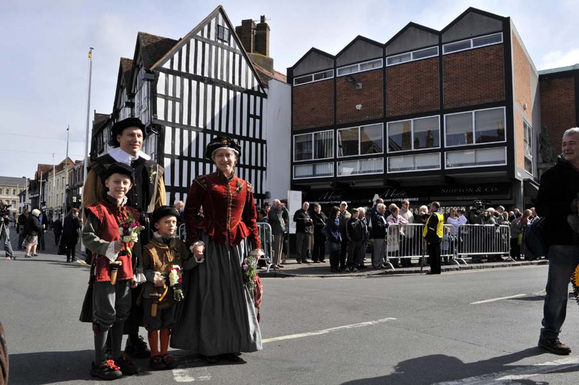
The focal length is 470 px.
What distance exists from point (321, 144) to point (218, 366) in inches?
975

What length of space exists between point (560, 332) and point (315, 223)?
35.9ft

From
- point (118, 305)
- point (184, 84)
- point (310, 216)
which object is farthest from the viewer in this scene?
point (184, 84)

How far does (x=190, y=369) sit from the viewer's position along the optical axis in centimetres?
387

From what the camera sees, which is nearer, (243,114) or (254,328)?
(254,328)

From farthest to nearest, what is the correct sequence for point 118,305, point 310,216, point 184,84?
point 184,84 → point 310,216 → point 118,305

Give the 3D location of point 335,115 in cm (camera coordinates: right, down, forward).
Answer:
(268, -449, 2758)

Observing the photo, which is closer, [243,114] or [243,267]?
[243,267]

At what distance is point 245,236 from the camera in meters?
4.30

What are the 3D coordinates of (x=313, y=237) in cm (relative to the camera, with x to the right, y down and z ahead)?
(81, 147, 1570)

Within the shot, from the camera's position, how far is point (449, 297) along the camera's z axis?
25.5 ft

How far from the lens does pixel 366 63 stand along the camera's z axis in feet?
86.9

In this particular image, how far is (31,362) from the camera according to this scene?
13.3ft

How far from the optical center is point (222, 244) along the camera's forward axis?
13.8 feet

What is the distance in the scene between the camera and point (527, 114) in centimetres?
2466

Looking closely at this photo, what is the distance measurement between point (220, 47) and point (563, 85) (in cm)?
2022

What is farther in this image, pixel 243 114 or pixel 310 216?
pixel 243 114

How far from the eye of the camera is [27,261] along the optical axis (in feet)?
50.3

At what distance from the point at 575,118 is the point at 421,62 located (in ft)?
35.2

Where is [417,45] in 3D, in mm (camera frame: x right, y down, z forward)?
(6601, -7579, 24562)

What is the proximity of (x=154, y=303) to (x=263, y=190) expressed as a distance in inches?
971

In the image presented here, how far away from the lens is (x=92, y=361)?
3.92 meters

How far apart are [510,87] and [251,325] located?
21170 mm
